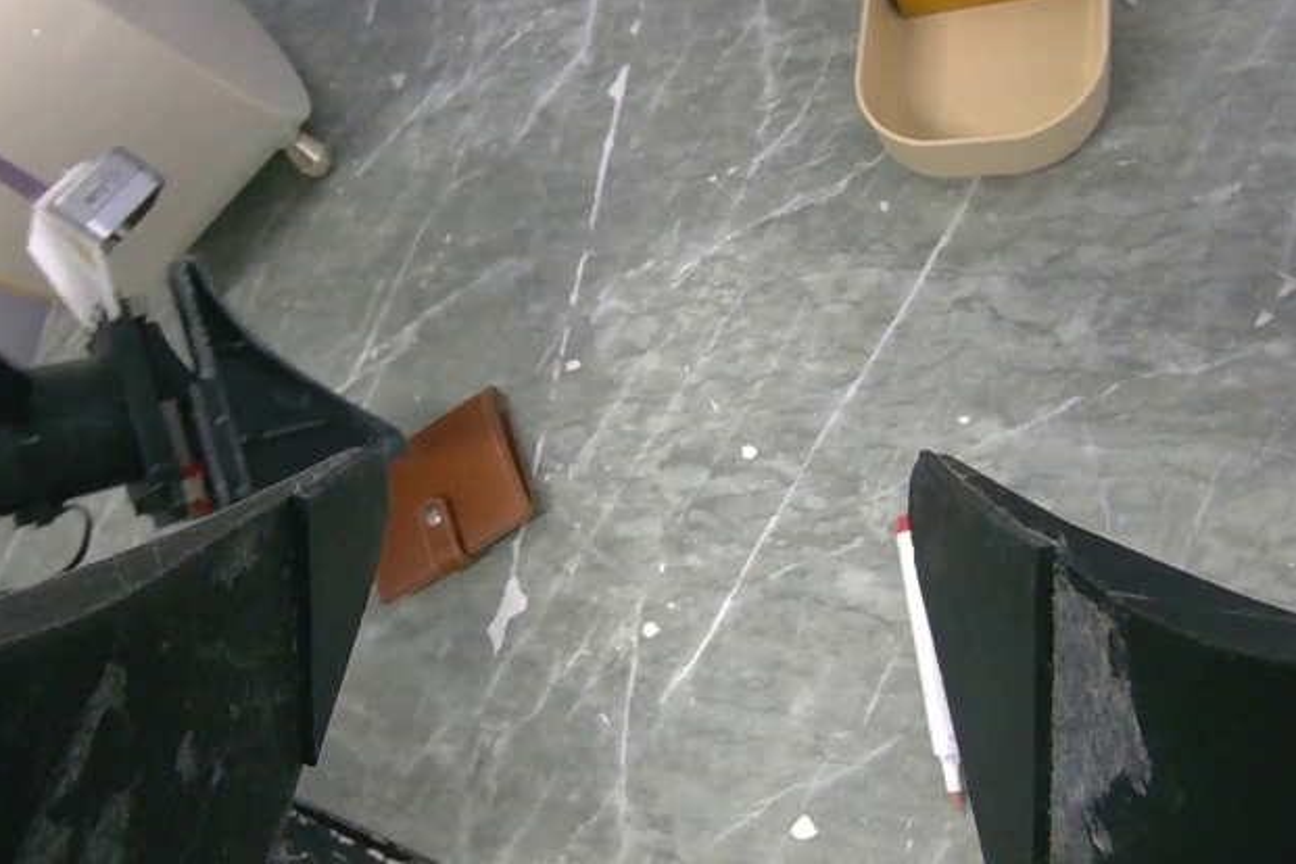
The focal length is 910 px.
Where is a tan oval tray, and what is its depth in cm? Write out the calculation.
Pixel: (979, 80)
Edge pixels: (862, 14), (1108, 22)
Apparent size = sqrt((1108 - 862)^2 + (22 - 14)^2) = 246 px
True size ≈ 10.7 cm
Distance = focal length * true size / apparent size = 910 * 10.7 / 246 = 39.6 cm
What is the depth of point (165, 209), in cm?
53.3
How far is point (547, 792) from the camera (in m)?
0.426
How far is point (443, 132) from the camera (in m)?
0.569
